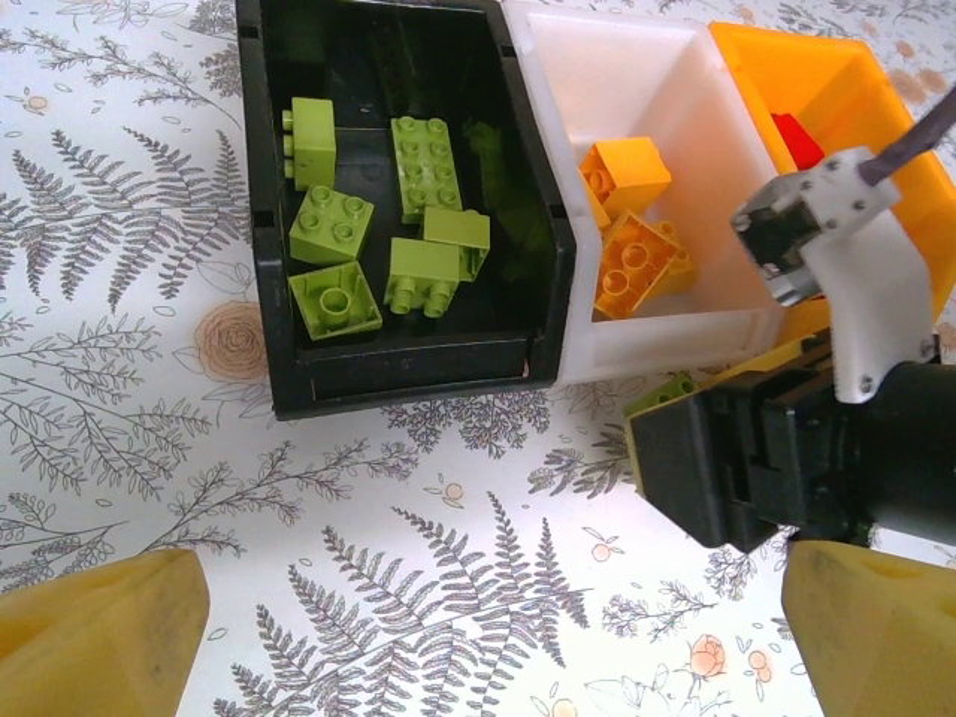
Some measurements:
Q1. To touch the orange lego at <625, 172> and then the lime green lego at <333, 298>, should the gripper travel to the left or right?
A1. left

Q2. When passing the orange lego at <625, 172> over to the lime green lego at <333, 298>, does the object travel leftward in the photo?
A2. yes

